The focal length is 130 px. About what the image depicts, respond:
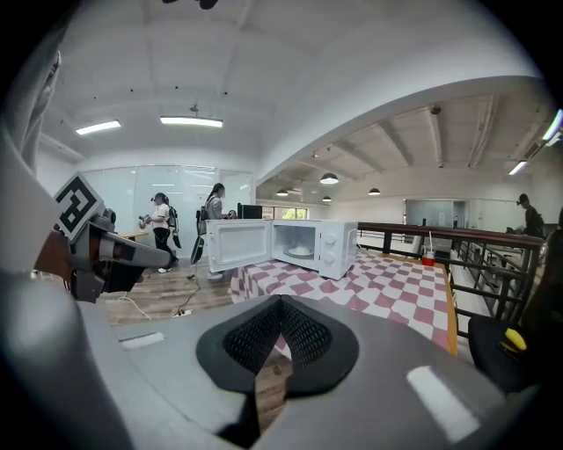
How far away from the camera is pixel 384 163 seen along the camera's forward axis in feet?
13.825

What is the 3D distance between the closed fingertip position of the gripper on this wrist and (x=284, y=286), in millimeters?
414

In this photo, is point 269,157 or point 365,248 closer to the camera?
point 365,248

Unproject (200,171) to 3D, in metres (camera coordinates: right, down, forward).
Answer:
(-2.109, -1.445, 2.993)

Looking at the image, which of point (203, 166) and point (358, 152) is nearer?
point (203, 166)

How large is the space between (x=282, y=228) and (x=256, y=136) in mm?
3815

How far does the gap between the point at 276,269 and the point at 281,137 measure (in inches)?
113.65

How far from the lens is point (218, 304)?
1.377 m

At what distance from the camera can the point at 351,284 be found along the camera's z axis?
19.02 inches

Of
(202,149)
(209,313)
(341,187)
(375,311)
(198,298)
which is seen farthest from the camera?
(341,187)

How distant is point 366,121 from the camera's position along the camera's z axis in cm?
112.6

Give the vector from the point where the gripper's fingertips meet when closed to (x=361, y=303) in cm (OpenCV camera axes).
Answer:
(26.1, 18.8, 24.5)

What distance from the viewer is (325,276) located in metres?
0.546

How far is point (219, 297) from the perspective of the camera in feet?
5.010

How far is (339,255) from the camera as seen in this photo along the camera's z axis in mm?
501

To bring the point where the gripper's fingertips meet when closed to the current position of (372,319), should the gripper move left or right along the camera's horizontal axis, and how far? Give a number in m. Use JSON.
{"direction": "right", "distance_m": 0.061}

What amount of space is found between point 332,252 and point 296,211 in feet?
17.483

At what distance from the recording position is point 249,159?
3507mm

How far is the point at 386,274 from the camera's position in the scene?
1.754 ft

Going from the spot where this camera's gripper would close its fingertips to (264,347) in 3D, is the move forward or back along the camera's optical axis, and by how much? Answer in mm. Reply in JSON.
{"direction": "back", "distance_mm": 28}

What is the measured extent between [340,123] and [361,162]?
4.012 m

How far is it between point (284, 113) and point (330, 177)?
200.0 centimetres

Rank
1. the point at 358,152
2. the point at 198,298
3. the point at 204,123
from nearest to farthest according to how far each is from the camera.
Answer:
1. the point at 198,298
2. the point at 204,123
3. the point at 358,152

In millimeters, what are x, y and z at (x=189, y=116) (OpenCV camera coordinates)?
(-1704, -2062, 1743)

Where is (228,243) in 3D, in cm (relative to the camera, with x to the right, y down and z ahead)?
(-26.3, 8.1, 62.9)

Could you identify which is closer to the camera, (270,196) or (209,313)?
(209,313)

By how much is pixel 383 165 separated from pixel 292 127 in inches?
176.45
